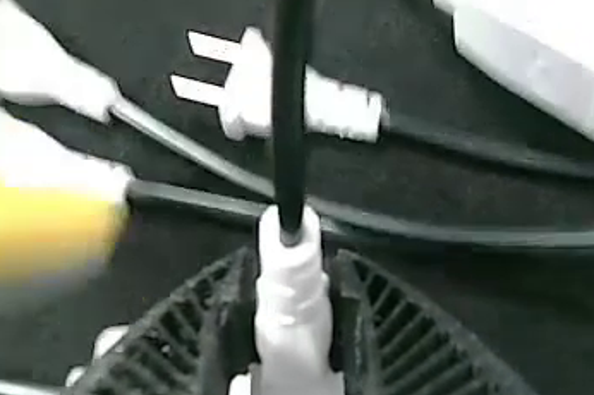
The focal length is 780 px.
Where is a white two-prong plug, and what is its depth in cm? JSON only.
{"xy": [285, 320], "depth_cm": 11.6}
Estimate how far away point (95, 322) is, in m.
0.187
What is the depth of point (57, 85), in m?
0.200
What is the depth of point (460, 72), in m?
0.196
